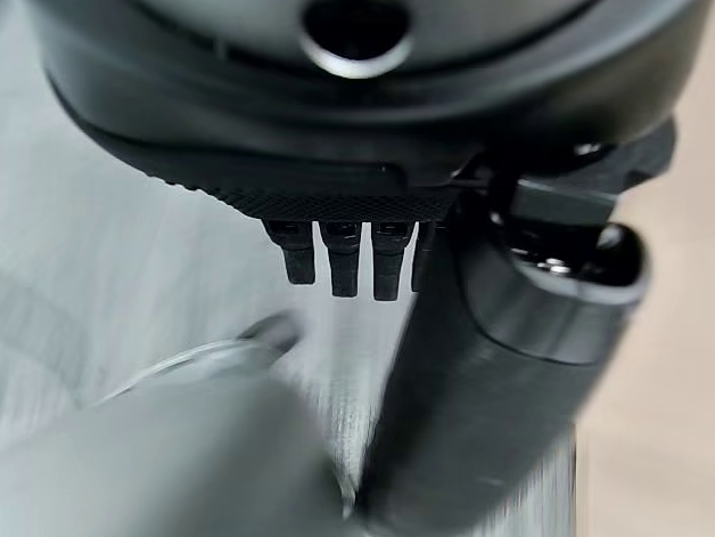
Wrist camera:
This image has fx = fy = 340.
In this image, the depth of the point at 446,366 is roughly 2.7 inches.
Between the point at 518,350 and the point at 440,520, the object deeper in the scene is the point at 440,520.
The z-distance from the camera to the point at 440,335 is 2.7 inches.
In camera coordinates, the point at 542,444 has a depth of 2.8 inches.
From where the picture was taken, the point at 474,168 is about 2.2 inches away.
The distance from the camera to the point at 327,391 comes out to 20.3 inches.
distance from the point at 518,350 to the point at 446,366 is roughly 0.6 inches
